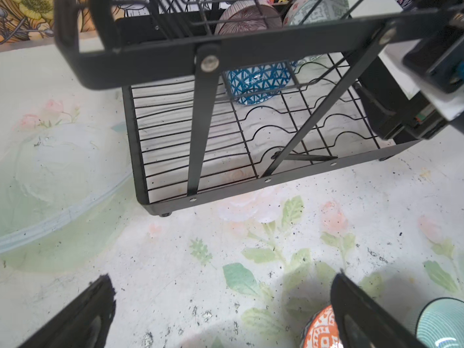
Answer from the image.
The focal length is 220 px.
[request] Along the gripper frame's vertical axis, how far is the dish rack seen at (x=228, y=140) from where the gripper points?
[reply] Down 4.2 centimeters
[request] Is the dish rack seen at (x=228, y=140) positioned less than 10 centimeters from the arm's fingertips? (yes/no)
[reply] No
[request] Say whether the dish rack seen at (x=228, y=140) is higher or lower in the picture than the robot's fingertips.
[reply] Higher
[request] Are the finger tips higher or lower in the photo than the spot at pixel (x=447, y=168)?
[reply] Lower
